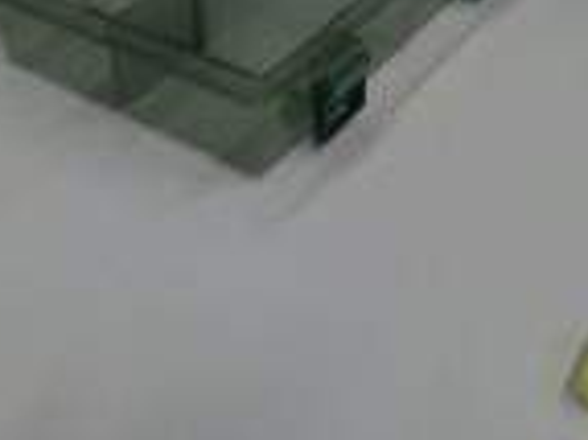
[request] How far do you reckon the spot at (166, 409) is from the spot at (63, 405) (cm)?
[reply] approx 2.9 cm
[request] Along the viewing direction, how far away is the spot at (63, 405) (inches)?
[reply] Looks like 9.6 in.
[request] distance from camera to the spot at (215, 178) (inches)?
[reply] It's about 12.1 in away.
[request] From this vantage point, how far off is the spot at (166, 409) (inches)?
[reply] It's 9.6 in away.
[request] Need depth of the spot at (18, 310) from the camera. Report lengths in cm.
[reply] Maybe 26.6 cm.
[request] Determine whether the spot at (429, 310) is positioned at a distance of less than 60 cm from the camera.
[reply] yes
